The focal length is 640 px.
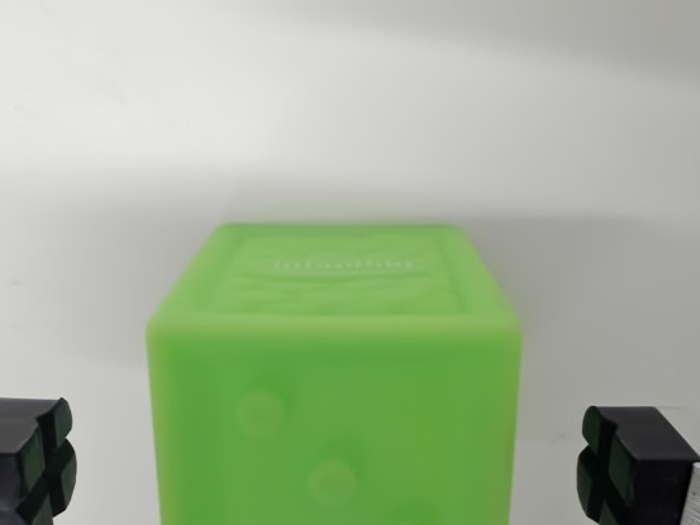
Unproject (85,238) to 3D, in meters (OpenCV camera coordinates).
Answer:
(-0.058, -0.005, 0.141)

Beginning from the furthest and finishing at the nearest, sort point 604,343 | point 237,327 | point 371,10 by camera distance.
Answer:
point 604,343, point 371,10, point 237,327

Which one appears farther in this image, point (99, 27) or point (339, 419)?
point (99, 27)

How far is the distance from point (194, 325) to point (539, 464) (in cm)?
10.2

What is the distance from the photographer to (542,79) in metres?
0.13

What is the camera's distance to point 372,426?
0.10 m

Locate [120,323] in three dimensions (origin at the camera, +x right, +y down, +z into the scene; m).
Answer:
(-0.052, 0.014, 0.147)

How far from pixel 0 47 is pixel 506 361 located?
0.12 m

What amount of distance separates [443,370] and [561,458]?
0.08 m

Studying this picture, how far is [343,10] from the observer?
127 mm

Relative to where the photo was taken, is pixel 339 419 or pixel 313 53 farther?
pixel 313 53

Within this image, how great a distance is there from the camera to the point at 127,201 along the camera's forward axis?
0.14 metres

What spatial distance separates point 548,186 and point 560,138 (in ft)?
0.03

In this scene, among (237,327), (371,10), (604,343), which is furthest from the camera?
(604,343)

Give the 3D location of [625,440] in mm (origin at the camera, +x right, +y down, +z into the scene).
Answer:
(40, 26, 95)

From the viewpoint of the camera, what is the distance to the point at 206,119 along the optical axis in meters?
0.13

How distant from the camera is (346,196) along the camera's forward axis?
0.14 meters

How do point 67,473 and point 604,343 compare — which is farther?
point 604,343

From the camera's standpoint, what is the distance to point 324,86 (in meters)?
0.13

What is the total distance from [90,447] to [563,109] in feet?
0.44

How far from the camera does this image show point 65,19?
5.03 inches

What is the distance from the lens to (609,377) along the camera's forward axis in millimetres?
151

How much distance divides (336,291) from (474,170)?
0.160 feet
